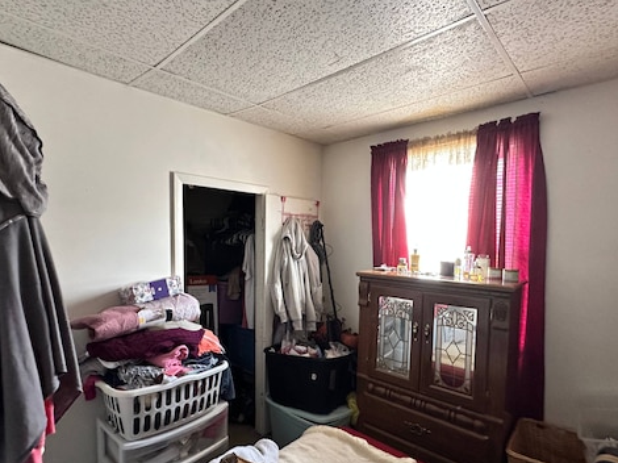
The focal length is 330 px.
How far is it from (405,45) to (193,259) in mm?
2460

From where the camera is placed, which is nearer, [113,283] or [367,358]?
[113,283]

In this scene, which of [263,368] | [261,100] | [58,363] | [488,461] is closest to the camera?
[58,363]

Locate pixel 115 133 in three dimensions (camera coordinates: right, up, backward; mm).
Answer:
(-1020, 502, -1767)

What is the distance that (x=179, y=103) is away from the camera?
2050 mm

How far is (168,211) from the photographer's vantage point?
197 centimetres

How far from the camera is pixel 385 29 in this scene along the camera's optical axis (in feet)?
4.43

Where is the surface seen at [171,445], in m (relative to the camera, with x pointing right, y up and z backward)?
(-0.71, -1.11, -1.59)

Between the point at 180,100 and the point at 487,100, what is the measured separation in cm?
182

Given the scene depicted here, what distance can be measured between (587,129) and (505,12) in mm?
983

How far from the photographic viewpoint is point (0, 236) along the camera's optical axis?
77 cm

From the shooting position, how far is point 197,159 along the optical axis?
2.12 metres

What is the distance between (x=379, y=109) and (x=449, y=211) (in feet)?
2.67

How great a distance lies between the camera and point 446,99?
79.6 inches

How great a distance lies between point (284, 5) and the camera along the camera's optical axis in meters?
1.22

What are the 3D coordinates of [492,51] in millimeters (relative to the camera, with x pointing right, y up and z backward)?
(792, 764, -1509)

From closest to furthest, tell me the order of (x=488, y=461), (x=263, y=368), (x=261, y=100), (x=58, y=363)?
(x=58, y=363) < (x=488, y=461) < (x=261, y=100) < (x=263, y=368)

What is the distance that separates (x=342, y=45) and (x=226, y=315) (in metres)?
2.21

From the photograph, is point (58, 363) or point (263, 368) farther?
point (263, 368)

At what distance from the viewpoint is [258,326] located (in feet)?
8.25

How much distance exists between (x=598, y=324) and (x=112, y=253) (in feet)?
8.51

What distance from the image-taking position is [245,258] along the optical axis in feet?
8.78

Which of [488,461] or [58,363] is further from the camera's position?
[488,461]
